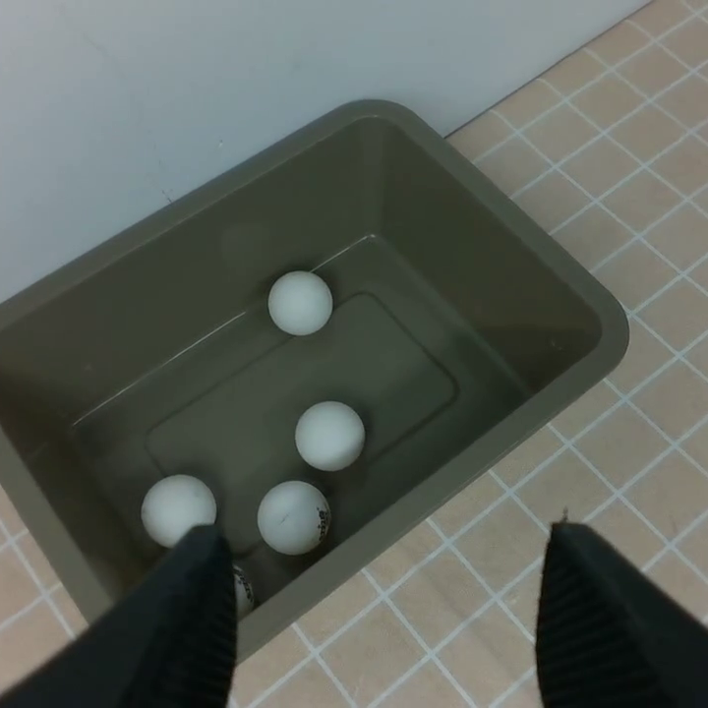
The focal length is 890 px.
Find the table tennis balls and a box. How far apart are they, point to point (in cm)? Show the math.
Table tennis balls: pixel (329, 434), depth ≈ 49.0 cm
Box: pixel (570, 380), depth ≈ 44.7 cm
Gap across the image ≈ 12.7 cm
Depth gap = 49.0 - 44.7 = 4.3 cm
Total distance = √(gap across the image² + depth gap²) = √(12.7² + 4.3²) = 13.4 cm
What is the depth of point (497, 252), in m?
0.511
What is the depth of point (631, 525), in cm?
50.5
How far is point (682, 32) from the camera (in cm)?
69.5
